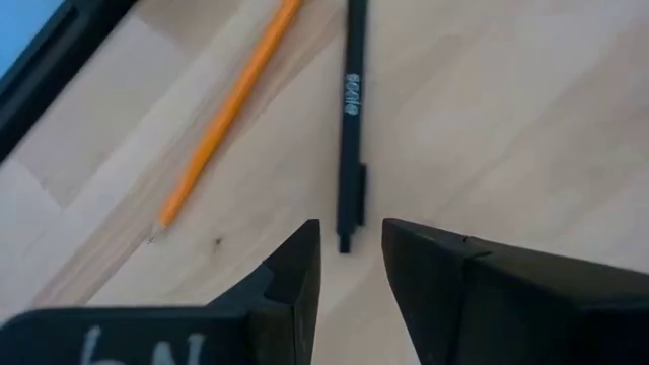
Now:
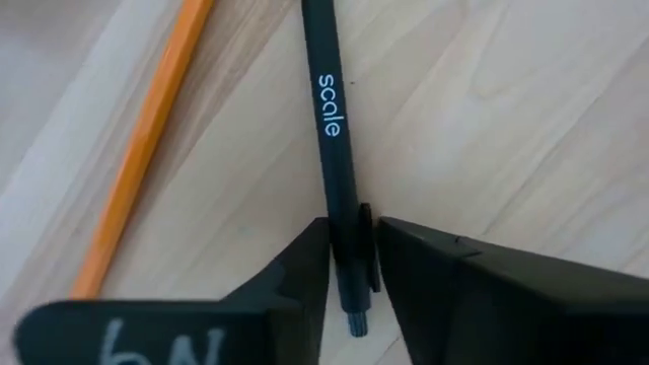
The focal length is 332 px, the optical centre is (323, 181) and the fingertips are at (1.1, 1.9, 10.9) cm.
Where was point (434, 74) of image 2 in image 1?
[427, 83]
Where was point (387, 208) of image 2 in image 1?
[383, 173]
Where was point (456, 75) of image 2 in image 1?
[443, 85]
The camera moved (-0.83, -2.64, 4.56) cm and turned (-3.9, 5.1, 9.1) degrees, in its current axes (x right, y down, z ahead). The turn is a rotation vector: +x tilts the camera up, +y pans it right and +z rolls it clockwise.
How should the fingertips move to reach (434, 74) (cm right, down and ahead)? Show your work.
Same point in image 1: (427, 83)
Lens distortion: small
Corrected for the turn = (427, 83) rotated by (3.9, -5.1, -9.1) degrees = (379, 47)
Shift in x = 379 - 434 = -55 px
Pixels from centre = 379 - 323 = 56 px
Depth = (focal length · move right - pixels from centre · move ahead) / shift = (332 · (-0.83) - 56 · 4.56) / (-55) = (-275.56 - 255.36) / (-55) = -530.92 / (-55) = 9.7 cm
Right of the camera = (x - centre x) · depth / focal length = (434 - 323) · 9.7 / 332 = 3.2 cm
Down from the camera = (y - centre y) · depth / focal length = (74 - 181) · 9.7 / 332 = -3.1 cm
Offset = (right, down, depth) - fingertips = (3.2, -3.1, 9.7) - (1.1, 1.9, 10.9) = (2.1, -5.0, -1.2) cm
Would closing now pinch that exact spot? no
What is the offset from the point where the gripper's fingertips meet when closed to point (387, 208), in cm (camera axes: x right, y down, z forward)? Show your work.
Same point in image 1: (383, 173)
Lens distortion: small
Corrected for the turn = (383, 173) rotated by (3.9, -5.1, -9.1) degrees = (349, 144)
Shift in y = 144 - 208 = -64 px
Pixels from centre = 144 - 181 = -37 px
Depth = (focal length · move down - pixels from centre · move ahead) / shift = (332 · (-2.64) - (-37) · 4.56) / (-64) = (-876.48 - (-168.72)) / (-64) = -707.76 / (-64) = 11.1 cm
Right of the camera = (x - centre x) · depth / focal length = (387 - 323) · 11.1 / 332 = 2.1 cm
Down from the camera = (y - centre y) · depth / focal length = (208 - 181) · 11.1 / 332 = 0.9 cm
Offset = (right, down, depth) - fingertips = (2.1, 0.9, 11.1) - (1.1, 1.9, 10.9) = (1.0, -1.0, 0.2) cm
Would closing now pinch that exact spot? yes
